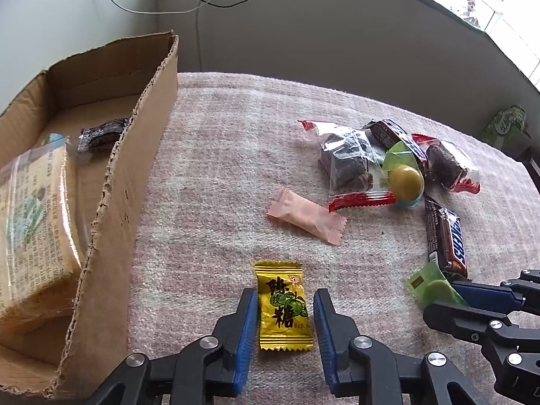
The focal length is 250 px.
Question: How far does the pink wrapper extend at its longest, in cm?
Answer: 4.7 centimetres

Question: what is distance of the pink wrapper to the camera
(Unit: cm)
Answer: 15.1 centimetres

Question: Quick one: depth of the cardboard box @ column 124, row 78, in cm?
Answer: 16.7 centimetres

